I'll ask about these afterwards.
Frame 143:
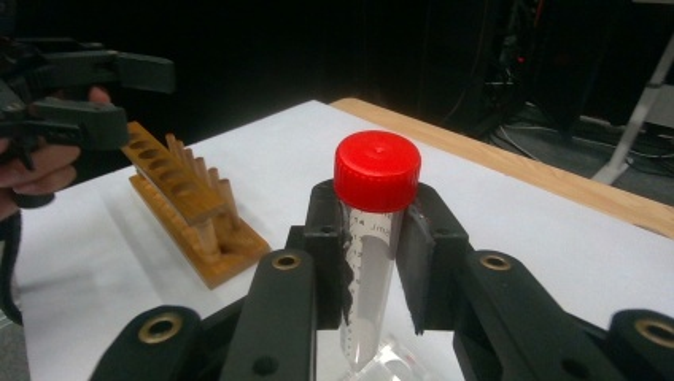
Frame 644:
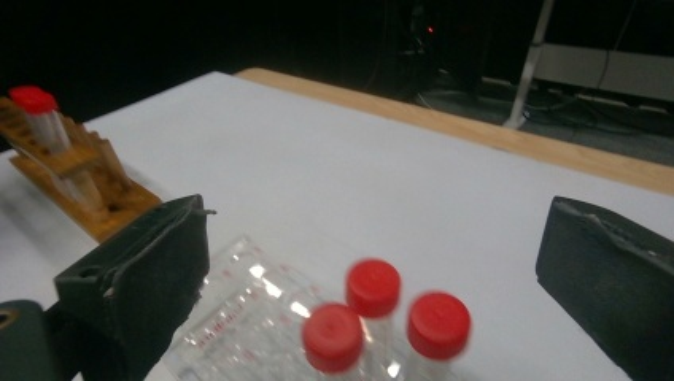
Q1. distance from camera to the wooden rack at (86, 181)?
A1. Along the camera's viewing axis, the wooden rack at (86, 181) is 0.304 metres out.

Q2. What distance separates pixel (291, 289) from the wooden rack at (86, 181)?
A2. The vector from pixel (291, 289) to the wooden rack at (86, 181) has a length of 0.234 metres.

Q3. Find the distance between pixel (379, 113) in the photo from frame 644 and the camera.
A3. In camera coordinates, pixel (379, 113) in the photo from frame 644 has a depth of 0.553 metres.

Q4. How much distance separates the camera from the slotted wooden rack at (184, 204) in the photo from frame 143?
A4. From the look of it, the slotted wooden rack at (184, 204) in the photo from frame 143 is 0.286 metres from the camera.

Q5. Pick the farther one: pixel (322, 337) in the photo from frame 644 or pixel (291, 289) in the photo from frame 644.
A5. Between pixel (322, 337) in the photo from frame 644 and pixel (291, 289) in the photo from frame 644, the one lying at greater depth is pixel (291, 289) in the photo from frame 644.

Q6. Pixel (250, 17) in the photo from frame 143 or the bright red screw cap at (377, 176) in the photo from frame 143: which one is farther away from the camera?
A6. For pixel (250, 17) in the photo from frame 143 versus the bright red screw cap at (377, 176) in the photo from frame 143, the deeper object is pixel (250, 17) in the photo from frame 143.

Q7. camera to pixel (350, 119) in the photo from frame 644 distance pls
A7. The distance between the lens and pixel (350, 119) in the photo from frame 644 is 0.503 metres.

